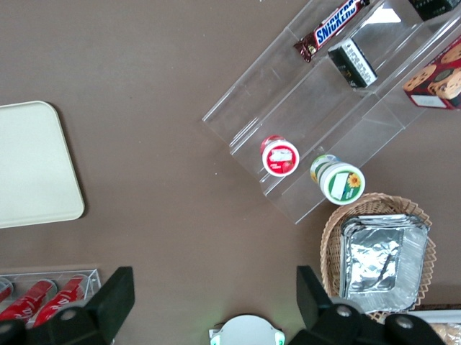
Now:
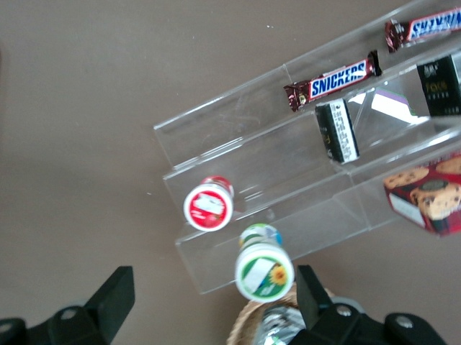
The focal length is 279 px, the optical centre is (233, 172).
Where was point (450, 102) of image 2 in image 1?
[436, 4]
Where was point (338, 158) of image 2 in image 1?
[362, 84]
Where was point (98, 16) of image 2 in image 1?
[124, 49]
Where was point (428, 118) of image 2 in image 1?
[421, 24]
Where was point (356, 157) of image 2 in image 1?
[375, 78]
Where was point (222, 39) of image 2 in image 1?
[229, 27]
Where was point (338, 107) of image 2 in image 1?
[348, 45]
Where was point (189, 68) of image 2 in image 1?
[211, 61]
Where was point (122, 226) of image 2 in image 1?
[205, 206]
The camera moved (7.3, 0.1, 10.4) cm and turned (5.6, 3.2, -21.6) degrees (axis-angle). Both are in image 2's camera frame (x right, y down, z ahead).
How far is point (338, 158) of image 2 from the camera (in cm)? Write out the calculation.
In image 1: (362, 84)
Lens distortion: small
Without the rotation = (362, 84) rotated by (-5.6, -3.2, 21.6) degrees = (359, 162)
Disparity in x = 359 - 338 = 21 px
Pixels from centre = 359 - 233 = 126 px
Depth = (focal length * move right - pixels from centre * move ahead) / disparity = (279 * 7.3 - 126 * 10.4) / 21 = (2036.7 - 1310.4) / 21 = 726.3 / 21 = 34.6 cm
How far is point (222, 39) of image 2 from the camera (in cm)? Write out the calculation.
In image 1: (229, 27)
Lens distortion: small
Without the rotation = (229, 27) rotated by (-5.6, -3.2, 21.6) degrees = (261, 65)
Disparity in x = 261 - 222 = 39 px
Pixels from centre = 261 - 233 = 28 px
Depth = (focal length * move right - pixels from centre * move ahead) / disparity = (279 * 7.3 - 28 * 10.4) / 39 = (2036.7 - 291.2) / 39 = 1745.5 / 39 = 44.8 cm
